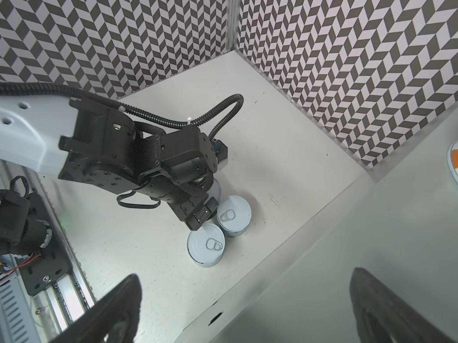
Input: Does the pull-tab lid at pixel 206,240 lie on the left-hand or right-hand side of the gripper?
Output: The answer is left.
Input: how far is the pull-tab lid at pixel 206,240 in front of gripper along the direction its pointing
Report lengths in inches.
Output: Still 9.5 inches.
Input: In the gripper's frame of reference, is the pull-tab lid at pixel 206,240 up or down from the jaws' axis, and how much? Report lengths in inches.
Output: Move 8.3 inches down.
